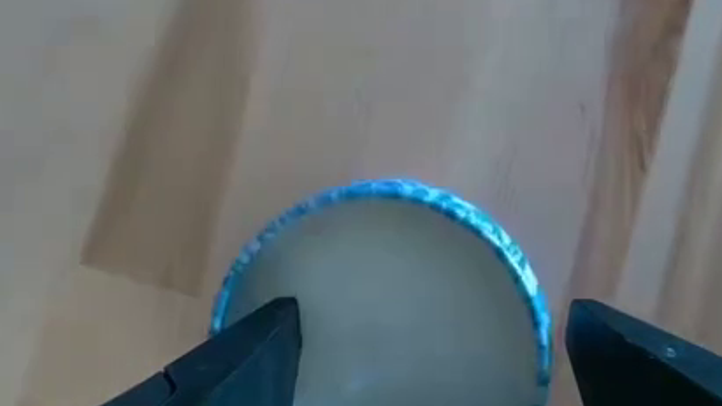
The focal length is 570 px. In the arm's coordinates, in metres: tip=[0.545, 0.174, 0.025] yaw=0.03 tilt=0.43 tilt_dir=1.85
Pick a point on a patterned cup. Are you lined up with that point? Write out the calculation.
Patterned cup: at (383, 352)
Spot straight below the gripper: (447, 319)
Offset right in the picture ≈ -0.012 m
Offset up in the picture ≈ -0.006 m
Picture right, in the arm's axes = (cos(yaw), sin(yaw)) = (cos(0.03), sin(0.03)) = (1.000, 0.030)
Picture up, in the arm's axes = (-sin(yaw), cos(yaw)) = (-0.030, 1.000)
Move = offset right × picture right + offset up × picture up = -0.012 × (1.000, 0.030) + (-0.006) × (-0.030, 1.000) = (-0.012, -0.006) m
New position = tip + move = (0.545, 0.174) + (-0.012, -0.006) = (0.533, 0.168) m
Distance to move = √((-0.012)² + (-0.006)²) = 0.013 m
Lined up (within 0.02 m)? 0.013 < 0.02, so yes
